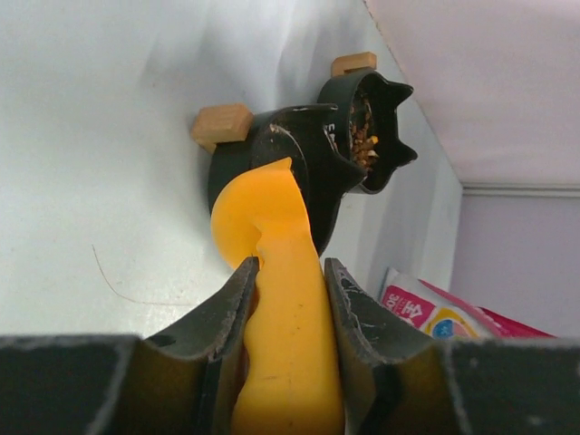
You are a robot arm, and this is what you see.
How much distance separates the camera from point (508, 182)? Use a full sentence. Along the camera's viewing axis, point (508, 182) is 96cm out.
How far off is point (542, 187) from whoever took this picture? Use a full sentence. The depth of point (542, 187) is 94cm.
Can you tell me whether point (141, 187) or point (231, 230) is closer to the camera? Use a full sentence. Point (141, 187) and point (231, 230) differ in depth, and the closer of them is point (231, 230).
